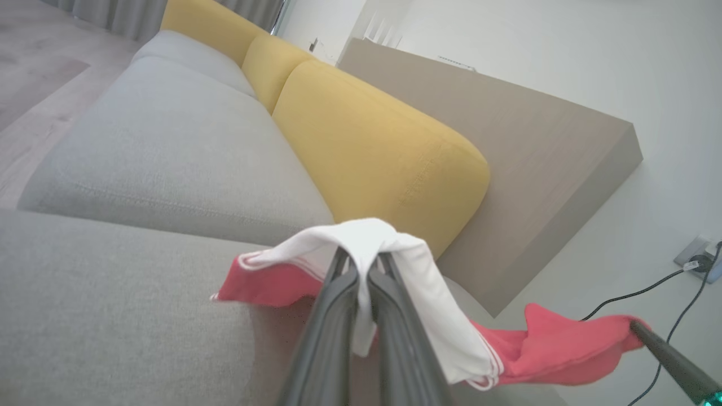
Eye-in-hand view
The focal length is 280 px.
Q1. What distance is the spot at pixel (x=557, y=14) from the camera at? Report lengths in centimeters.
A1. Approximately 98.8 cm.

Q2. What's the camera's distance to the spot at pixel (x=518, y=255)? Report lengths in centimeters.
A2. Approximately 72.5 cm.

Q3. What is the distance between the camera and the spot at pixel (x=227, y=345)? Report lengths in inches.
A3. Approximately 10.1 in.

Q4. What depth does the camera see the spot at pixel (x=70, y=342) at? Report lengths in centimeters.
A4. Approximately 19.5 cm.

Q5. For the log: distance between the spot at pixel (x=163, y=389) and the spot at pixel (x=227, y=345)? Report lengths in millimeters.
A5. Approximately 61 mm.

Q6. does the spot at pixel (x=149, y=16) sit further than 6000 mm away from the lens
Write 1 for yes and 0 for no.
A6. 0

